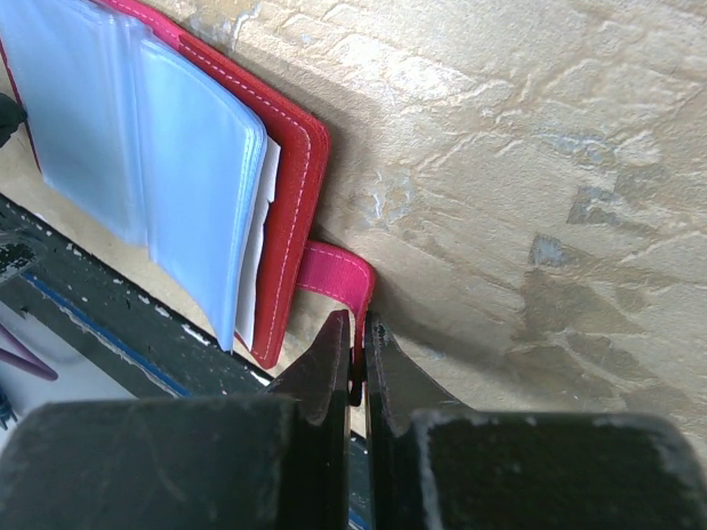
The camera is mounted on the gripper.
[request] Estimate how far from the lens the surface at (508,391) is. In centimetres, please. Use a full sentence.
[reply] The distance from the camera to the surface at (508,391) is 14 cm.
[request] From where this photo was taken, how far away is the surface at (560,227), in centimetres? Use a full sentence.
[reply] From where the picture was taken, the surface at (560,227) is about 10 cm away.
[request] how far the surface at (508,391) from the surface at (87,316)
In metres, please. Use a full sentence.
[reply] The Euclidean distance from the surface at (508,391) to the surface at (87,316) measures 0.27 m.
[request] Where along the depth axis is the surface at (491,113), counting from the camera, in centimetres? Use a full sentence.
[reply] The range from the camera to the surface at (491,113) is 10 cm.
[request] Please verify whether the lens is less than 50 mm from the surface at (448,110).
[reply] nope
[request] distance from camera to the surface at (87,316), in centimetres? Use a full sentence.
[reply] Measured from the camera, the surface at (87,316) is 29 cm away.
